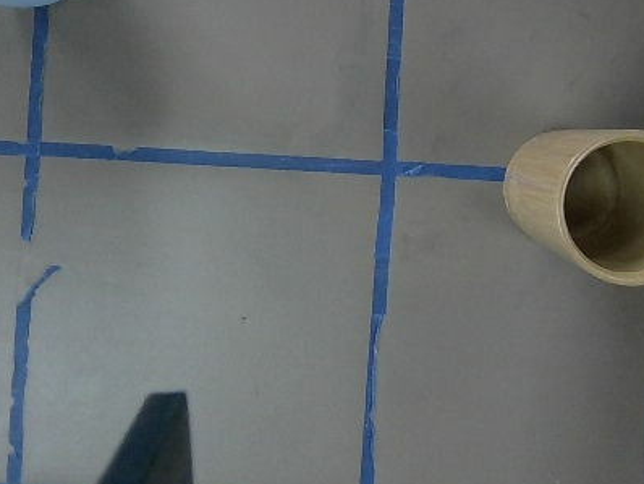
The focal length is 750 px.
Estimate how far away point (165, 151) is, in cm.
52.1
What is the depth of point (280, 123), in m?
0.522
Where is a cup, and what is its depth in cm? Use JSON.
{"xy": [615, 198], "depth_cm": 50.5}
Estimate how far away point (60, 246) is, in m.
0.520
